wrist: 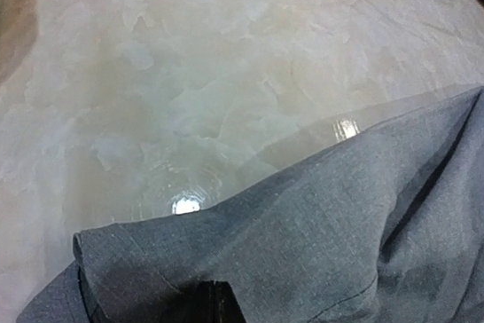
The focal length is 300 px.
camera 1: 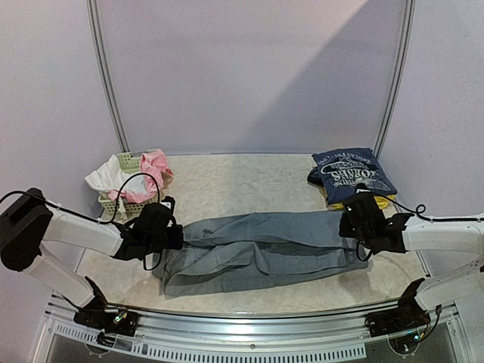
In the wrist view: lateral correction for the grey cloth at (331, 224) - 45mm to the right.
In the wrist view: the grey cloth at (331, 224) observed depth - 108mm.
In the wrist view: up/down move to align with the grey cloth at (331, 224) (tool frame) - 12mm up.
